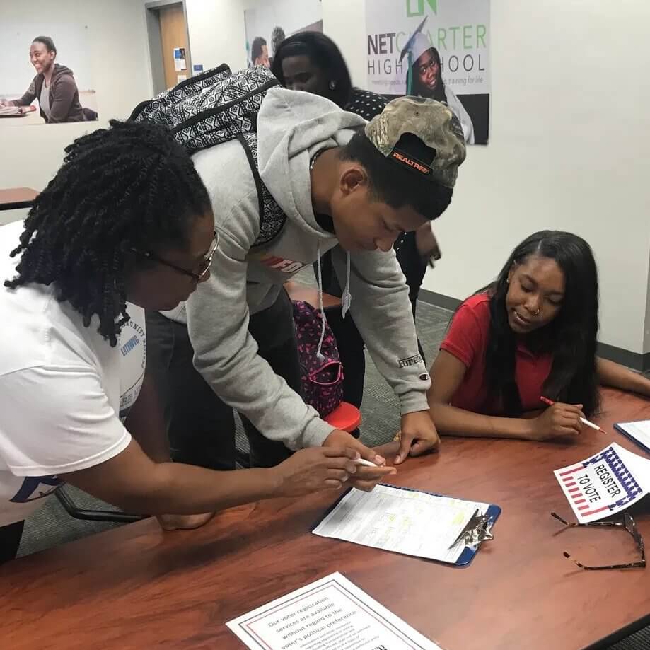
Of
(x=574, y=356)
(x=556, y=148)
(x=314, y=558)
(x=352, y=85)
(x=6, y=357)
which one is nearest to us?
(x=6, y=357)

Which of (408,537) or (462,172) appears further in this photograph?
(462,172)

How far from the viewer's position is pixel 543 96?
3.52m

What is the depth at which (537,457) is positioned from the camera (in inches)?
56.2

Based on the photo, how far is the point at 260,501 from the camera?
1271mm

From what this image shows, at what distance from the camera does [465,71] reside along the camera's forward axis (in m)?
3.90

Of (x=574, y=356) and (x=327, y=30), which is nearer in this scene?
(x=574, y=356)

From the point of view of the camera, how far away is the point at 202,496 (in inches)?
41.1

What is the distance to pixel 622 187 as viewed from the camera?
3256 mm

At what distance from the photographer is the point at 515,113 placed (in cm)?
369

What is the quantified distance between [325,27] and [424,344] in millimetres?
2390

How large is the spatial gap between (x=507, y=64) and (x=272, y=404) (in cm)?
300

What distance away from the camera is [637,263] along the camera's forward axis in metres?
3.26

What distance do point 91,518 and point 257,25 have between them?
182 inches

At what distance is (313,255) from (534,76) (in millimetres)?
2656

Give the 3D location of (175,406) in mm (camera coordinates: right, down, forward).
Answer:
(-316, 172, 1489)

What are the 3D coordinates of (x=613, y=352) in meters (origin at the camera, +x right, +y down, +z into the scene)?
(1.41, 0.14, 3.46)

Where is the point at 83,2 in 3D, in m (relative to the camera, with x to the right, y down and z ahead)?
(-2.24, -2.99, 6.55)

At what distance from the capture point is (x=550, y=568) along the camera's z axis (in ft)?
3.50

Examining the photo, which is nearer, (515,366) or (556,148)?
(515,366)

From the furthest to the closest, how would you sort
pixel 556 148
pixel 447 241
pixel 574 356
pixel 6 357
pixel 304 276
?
1. pixel 304 276
2. pixel 447 241
3. pixel 556 148
4. pixel 574 356
5. pixel 6 357

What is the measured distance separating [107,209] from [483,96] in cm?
336

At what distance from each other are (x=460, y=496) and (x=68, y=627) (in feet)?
2.24
